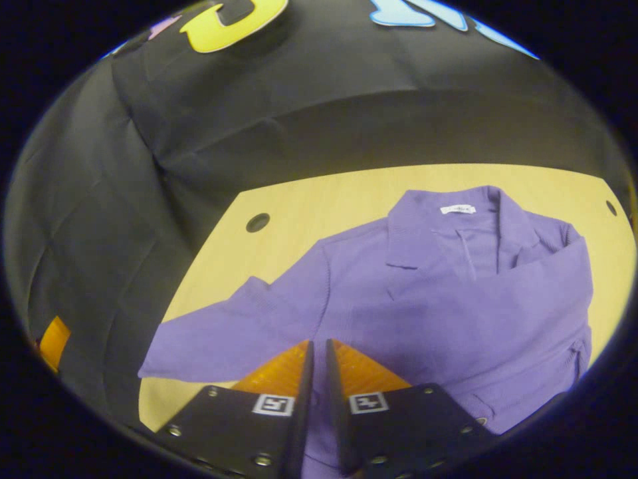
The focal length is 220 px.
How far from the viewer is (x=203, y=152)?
457 mm

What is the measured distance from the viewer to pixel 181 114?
0.37m

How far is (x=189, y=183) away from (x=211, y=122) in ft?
0.65

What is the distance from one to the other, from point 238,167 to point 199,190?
0.440ft

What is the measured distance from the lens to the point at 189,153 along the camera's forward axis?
1.479ft

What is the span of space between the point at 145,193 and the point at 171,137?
0.22m

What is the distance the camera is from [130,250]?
584 mm

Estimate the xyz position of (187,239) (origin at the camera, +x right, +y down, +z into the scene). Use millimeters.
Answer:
(-414, -11, 607)

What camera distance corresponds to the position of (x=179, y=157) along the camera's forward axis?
45.2cm

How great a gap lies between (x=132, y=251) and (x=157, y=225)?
196mm

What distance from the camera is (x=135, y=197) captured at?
1.597 feet

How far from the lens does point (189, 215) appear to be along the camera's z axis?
1.831 feet

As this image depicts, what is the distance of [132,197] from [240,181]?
37.4 cm

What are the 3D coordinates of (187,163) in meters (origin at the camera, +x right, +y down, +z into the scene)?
(-0.337, -0.234, 0.468)

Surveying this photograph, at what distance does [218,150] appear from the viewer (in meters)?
0.46

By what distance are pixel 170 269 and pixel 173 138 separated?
0.52 metres

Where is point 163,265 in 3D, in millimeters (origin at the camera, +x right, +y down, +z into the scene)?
(-574, 94, 654)

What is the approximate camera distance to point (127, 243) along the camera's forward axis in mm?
566
